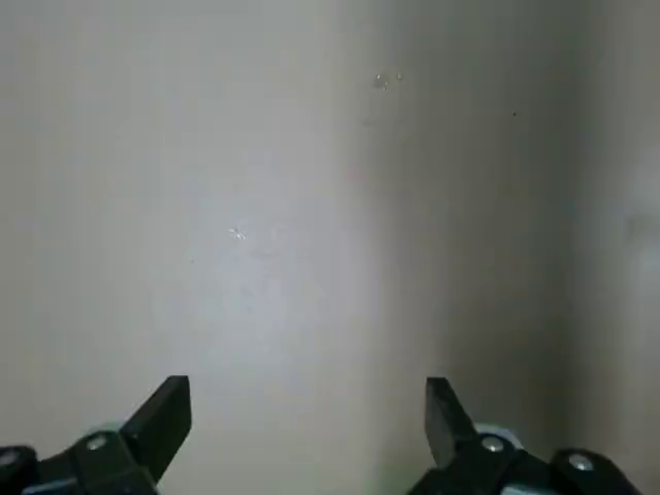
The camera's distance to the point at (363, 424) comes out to 0.605 m.
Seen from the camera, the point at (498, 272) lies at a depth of 0.556 m.
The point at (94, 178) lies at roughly 0.526 m from the camera.
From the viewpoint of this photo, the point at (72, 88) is 0.501 m away.
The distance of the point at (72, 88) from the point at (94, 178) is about 0.114 m.
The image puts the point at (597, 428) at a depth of 0.608 m.
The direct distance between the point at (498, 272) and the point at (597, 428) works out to 0.303 m.
